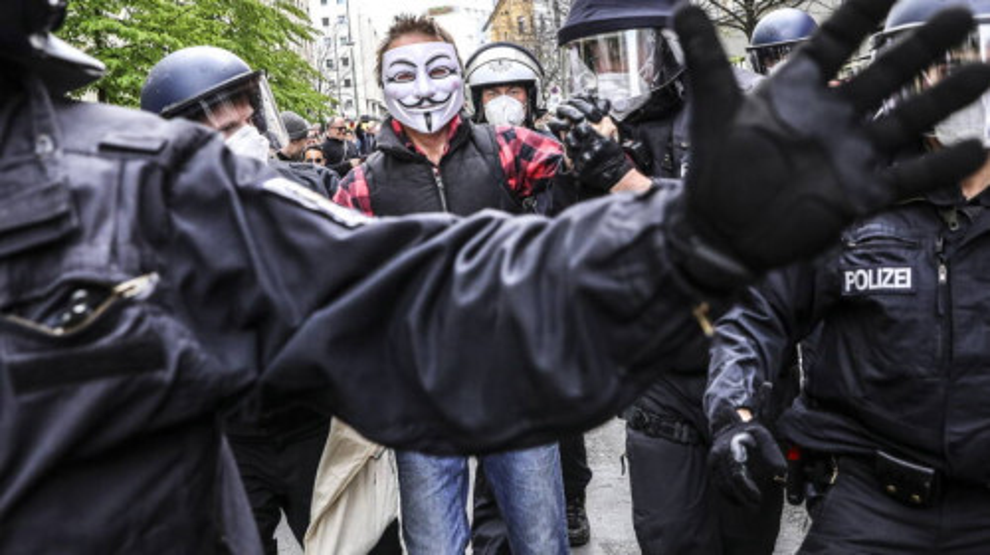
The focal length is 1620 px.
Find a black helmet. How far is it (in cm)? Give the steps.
Location: (208, 88)
Opposite edges: (149, 76), (274, 104)
Span in the image = sqrt((274 - 149)**2 + (104 - 76)**2) = 128 px
Physical span ~ 26.0 cm
Depth = focal length * physical span / span in the image = 1620 * 26.0 / 128 = 329.1 cm
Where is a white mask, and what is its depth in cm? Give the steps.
Location: (422, 84)
Opposite edges: (416, 44), (432, 131)
Span in the image = sqrt((432 - 416)**2 + (131 - 44)**2) = 88 px
Physical span ~ 18.5 cm
Depth = focal length * physical span / span in the image = 1620 * 18.5 / 88 = 340.6 cm
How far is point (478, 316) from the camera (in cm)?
193.1
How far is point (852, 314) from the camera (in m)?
2.681
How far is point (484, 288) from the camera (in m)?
1.930
